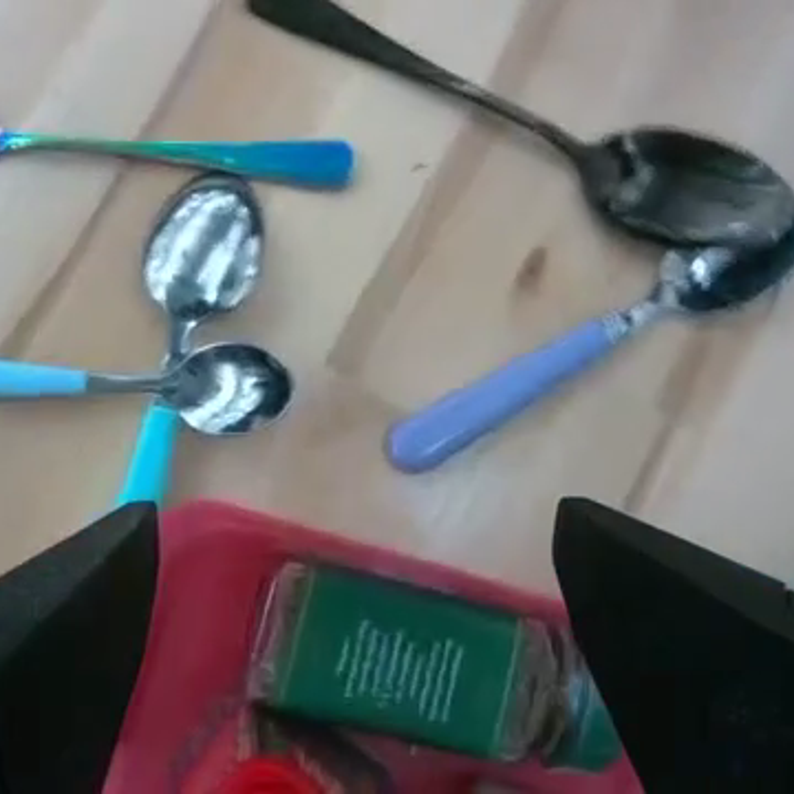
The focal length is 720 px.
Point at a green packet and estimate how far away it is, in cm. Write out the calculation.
Pixel: (402, 664)
Endpoints: (427, 745), (461, 599)
Size in pixels = sqrt((461 - 427)**2 + (745 - 599)**2) = 150 px
True size ~ 4.0 cm
Distance from the camera = focal length * true size / size in pixels = 720 * 4.0 / 150 = 19.2 cm
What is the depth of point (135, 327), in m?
0.244
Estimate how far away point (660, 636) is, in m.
0.080
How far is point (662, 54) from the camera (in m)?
0.267
